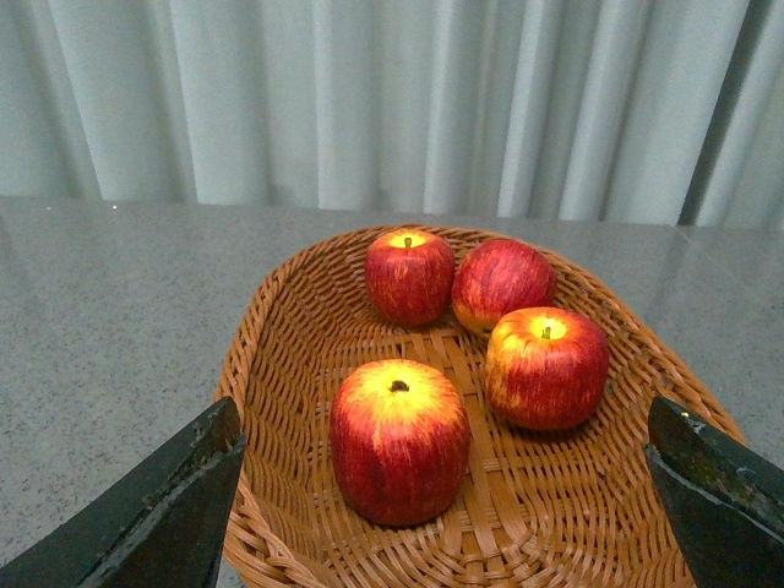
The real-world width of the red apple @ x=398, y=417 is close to 6 cm.
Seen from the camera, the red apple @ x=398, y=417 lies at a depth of 21 cm.
